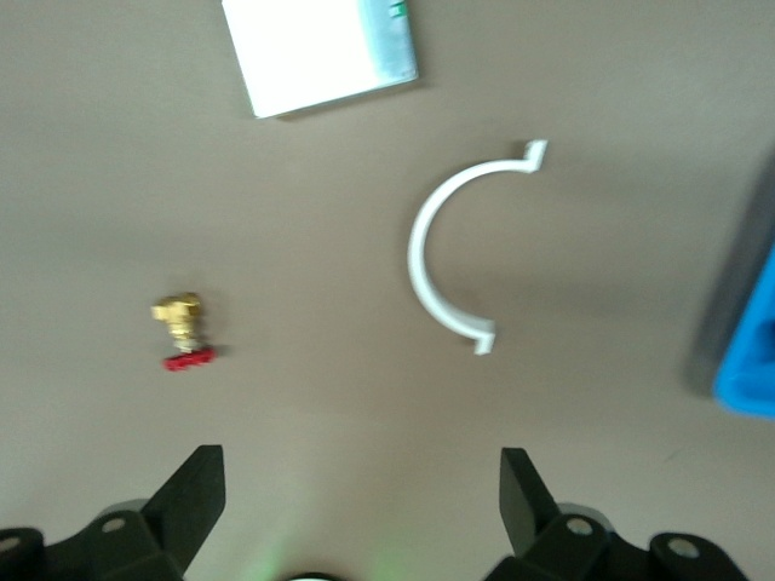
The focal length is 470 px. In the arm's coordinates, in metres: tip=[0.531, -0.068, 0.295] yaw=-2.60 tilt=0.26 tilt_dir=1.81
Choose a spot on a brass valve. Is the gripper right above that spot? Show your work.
Brass valve: at (184, 327)
Where the gripper would land: (405, 255)
Offset right in the image: about -0.223 m
Offset up in the image: about -0.072 m
Image right, in the arm's axes = (cos(yaw), sin(yaw)) = (cos(-2.60), sin(-2.60)) = (-0.857, -0.516)
Image up, in the arm's axes = (-sin(yaw), cos(yaw)) = (0.516, -0.857)
Move = offset right * image right + offset up * image up = -0.223 * (-0.857, -0.516) + (-0.072) * (0.516, -0.857) = (0.154, 0.177) m
Goal = tip + move = (0.531, -0.068) + (0.154, 0.177) = (0.685, 0.109) m
Distance to move = sqrt(0.154^2 + 0.177^2) = 0.235 m
Lined up (within 0.02 m)? 0.235 >= 0.02, so no
